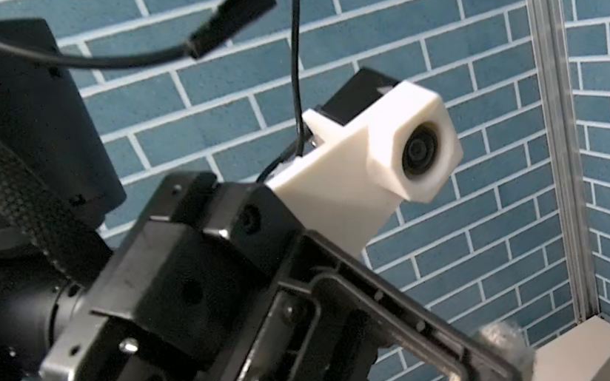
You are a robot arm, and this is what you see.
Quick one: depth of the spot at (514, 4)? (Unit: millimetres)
682 mm
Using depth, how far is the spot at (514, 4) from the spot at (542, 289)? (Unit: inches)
16.1 in
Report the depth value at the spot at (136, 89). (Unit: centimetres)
62.1 cm
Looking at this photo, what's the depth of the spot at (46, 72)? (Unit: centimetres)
20.0 cm
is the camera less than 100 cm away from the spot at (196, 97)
yes
